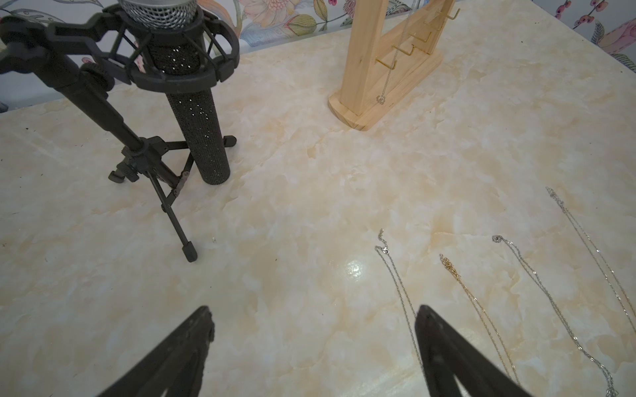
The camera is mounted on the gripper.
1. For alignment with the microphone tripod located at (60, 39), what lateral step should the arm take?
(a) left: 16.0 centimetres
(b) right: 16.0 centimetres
(a)
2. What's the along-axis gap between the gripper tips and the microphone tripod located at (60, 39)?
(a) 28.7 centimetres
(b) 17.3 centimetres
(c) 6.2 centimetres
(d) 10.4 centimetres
(d)
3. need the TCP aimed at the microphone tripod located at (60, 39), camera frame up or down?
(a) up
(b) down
(a)
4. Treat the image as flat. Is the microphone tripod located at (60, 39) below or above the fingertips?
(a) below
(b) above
(b)
